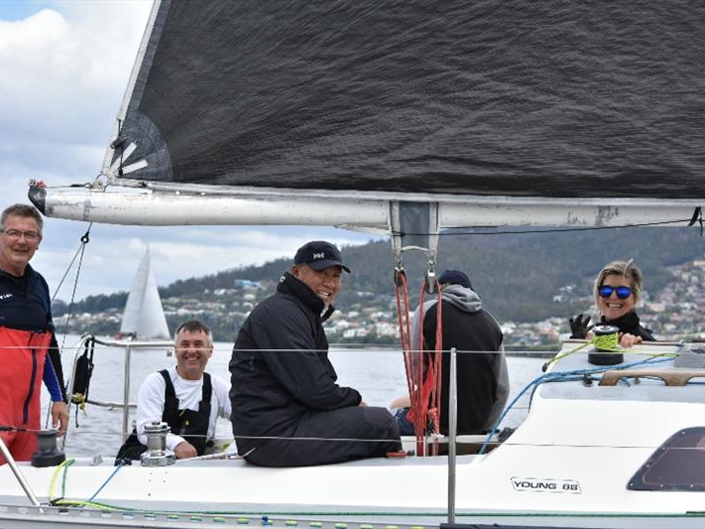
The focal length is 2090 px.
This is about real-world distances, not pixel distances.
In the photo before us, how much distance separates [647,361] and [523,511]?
1.46 meters

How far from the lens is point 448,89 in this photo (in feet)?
32.1

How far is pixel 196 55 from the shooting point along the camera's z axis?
10.2 m

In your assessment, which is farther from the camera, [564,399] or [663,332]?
[663,332]

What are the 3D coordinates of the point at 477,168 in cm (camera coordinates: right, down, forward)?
(58, -45, 976)

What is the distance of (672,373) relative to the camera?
8061mm

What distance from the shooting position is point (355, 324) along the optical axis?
61.0 feet

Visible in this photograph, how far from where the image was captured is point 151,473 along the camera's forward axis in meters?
8.45

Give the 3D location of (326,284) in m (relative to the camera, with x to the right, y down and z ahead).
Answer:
(-0.11, 0.08, 8.63)

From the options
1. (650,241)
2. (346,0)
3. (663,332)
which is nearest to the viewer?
(346,0)

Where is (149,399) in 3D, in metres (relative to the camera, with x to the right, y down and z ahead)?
(-0.96, 0.64, 9.91)

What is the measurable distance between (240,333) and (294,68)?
1868 mm

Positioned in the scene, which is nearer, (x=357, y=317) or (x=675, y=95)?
(x=675, y=95)

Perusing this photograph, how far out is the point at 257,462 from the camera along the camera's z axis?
8.41 meters

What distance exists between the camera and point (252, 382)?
27.4 ft

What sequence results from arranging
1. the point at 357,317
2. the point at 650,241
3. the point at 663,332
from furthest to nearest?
the point at 650,241
the point at 663,332
the point at 357,317

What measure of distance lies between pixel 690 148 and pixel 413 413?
188 cm

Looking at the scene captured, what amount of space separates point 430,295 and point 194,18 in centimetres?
177

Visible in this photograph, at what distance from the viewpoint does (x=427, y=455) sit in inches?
359

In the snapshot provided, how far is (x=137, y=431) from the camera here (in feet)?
32.2

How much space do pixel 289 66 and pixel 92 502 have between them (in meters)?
2.70

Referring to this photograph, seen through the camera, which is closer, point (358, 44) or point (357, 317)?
point (358, 44)

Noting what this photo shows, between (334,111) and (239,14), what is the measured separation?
67cm
